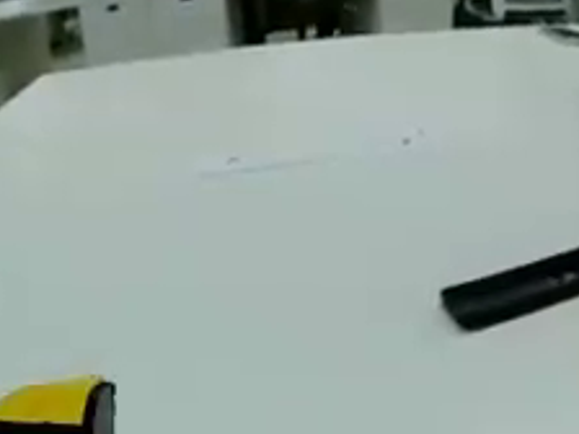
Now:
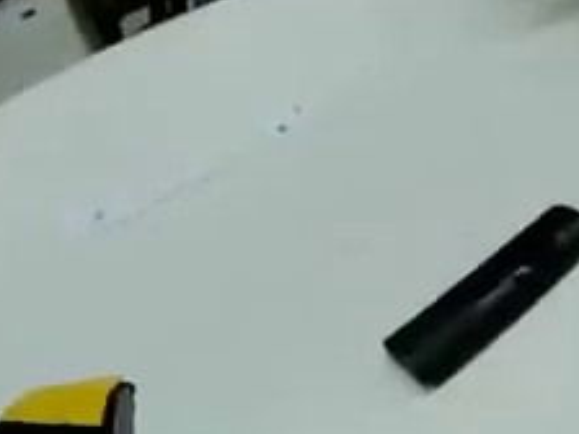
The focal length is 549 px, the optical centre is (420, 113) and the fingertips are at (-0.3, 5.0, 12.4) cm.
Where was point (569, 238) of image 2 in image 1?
out of view
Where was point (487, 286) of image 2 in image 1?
[534, 277]
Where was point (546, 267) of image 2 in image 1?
out of view
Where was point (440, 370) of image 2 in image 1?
[480, 322]
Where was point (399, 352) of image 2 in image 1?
[449, 302]
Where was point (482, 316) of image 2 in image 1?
[524, 296]
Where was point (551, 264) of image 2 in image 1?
out of view
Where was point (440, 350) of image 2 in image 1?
[484, 309]
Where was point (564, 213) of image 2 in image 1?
out of view
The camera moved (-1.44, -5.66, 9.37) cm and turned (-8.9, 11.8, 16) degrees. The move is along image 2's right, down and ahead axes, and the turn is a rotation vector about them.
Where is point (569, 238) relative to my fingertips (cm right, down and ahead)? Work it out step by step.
Same point in image 1: out of view, so can't triangulate
Depth by eye: about 32.4 cm
Right of the camera: about 9.2 cm
Down from the camera: about 7.8 cm
From the fingertips = (right, down, depth) - fingertips = (9.2, 7.8, 32.4) - (-0.3, 5.0, 12.4) = (9.5, 2.8, 20.0) cm
Between the fingers? no
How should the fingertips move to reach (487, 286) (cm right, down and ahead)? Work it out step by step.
Same point in image 1: (534, 277)
Lens distortion: small
Corrected for the turn = (534, 277) rotated by (8.9, -11.8, -16) degrees = (446, 165)
Disparity in y = 165 - 286 = -121 px
Pixels from centre = 165 - 113 = 52 px
Depth = (focal length * move down - pixels from centre * move ahead) / disparity = (549 * (-5.66) - 52 * 9.37) / (-121) = (-3107.34 - 487.24) / (-121) = -3594.58 / (-121) = 29.7 cm
Right of the camera: about 3.8 cm
Down from the camera: about 9.8 cm
From the fingertips = (right, down, depth) - fingertips = (3.8, 9.8, 29.7) - (-0.3, 5.0, 12.4) = (4.1, 4.8, 17.3) cm
Between the fingers? no
